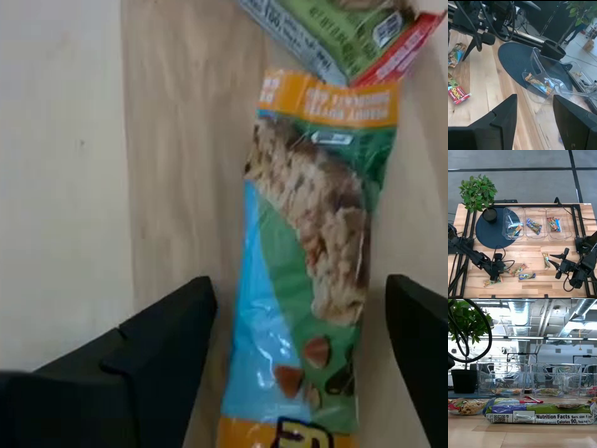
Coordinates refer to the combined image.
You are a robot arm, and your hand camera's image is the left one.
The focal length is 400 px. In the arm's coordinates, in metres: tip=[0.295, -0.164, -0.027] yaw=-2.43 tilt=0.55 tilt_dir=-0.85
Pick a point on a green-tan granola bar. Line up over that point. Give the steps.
Green-tan granola bar: at (314, 280)
Spot straight below the gripper: (300, 298)
Offset right in the picture ≈ 0.001 m
Offset up in the picture ≈ 0.003 m
Picture right, in the arm's axes = (cos(yaw), sin(yaw)) = (cos(-2.43), sin(-2.43)) = (-0.757, -0.653)
Picture up, in the arm's axes = (-sin(yaw), cos(yaw)) = (0.653, -0.757)
Move = offset right × picture right + offset up × picture up = 0.001 × (-0.757, -0.653) + 0.003 × (0.653, -0.757) = (0.001, -0.003) m
Target = tip + move = (0.295, -0.164) + (0.001, -0.003) = (0.296, -0.167) m
Distance to move = √(0.001² + (-0.003)²) = 0.003 m
Lined up to begin with (within 0.02 m)? 0.003 < 0.02, so yes
